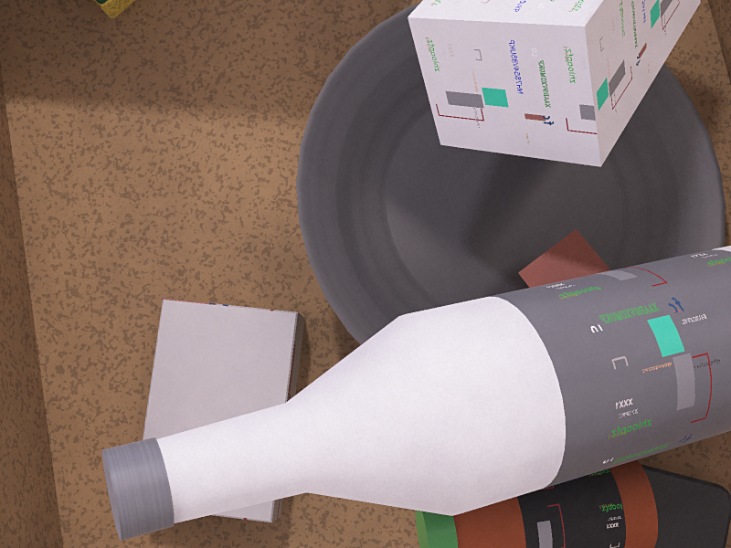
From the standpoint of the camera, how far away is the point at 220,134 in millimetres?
498

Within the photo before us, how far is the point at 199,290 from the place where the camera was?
48.5cm

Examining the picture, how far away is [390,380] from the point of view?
310mm

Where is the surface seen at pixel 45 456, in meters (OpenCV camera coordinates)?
(-0.165, 0.094, 0.469)

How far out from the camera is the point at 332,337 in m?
0.477

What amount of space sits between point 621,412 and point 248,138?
262 millimetres

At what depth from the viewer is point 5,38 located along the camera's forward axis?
0.515 meters

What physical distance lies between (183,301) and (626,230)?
8.95 inches

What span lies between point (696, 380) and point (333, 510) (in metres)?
0.204

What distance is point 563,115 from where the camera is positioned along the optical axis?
350 mm

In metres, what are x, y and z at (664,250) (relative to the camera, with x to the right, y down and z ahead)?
(0.150, -0.012, 0.455)

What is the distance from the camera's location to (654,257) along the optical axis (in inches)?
17.93

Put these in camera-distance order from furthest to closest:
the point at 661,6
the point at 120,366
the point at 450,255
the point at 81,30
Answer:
the point at 81,30, the point at 120,366, the point at 450,255, the point at 661,6

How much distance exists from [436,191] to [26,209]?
0.226 m

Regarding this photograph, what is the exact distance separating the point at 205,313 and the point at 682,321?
0.229m

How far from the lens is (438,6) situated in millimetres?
355

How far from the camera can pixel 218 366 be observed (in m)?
0.450

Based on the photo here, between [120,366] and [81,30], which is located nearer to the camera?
[120,366]

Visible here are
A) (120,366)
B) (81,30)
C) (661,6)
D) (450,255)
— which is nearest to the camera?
(661,6)

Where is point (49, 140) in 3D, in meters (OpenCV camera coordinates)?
(-0.175, -0.074, 0.504)

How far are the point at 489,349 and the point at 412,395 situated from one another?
0.032m
